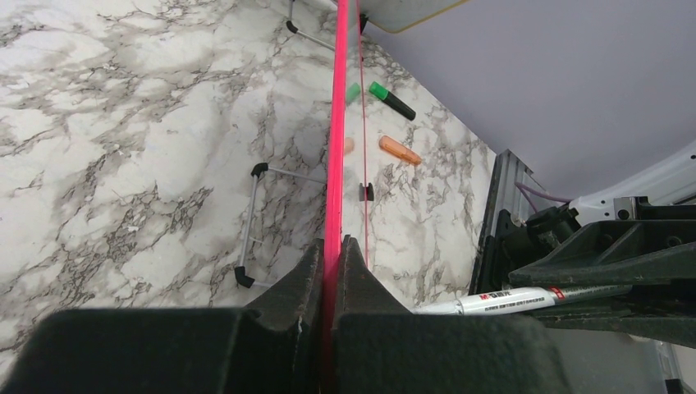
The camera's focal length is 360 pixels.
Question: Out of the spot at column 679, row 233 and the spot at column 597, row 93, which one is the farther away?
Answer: That's the spot at column 597, row 93.

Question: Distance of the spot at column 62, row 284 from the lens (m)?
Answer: I'd estimate 0.286 meters.

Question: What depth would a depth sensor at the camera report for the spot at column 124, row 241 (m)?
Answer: Close to 0.325 meters.

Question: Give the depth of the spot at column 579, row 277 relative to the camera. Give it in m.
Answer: Approximately 0.159 meters.

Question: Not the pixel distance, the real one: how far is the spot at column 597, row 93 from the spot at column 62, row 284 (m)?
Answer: 0.894 meters

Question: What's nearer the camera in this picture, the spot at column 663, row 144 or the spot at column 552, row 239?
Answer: The spot at column 552, row 239, by the look of it.

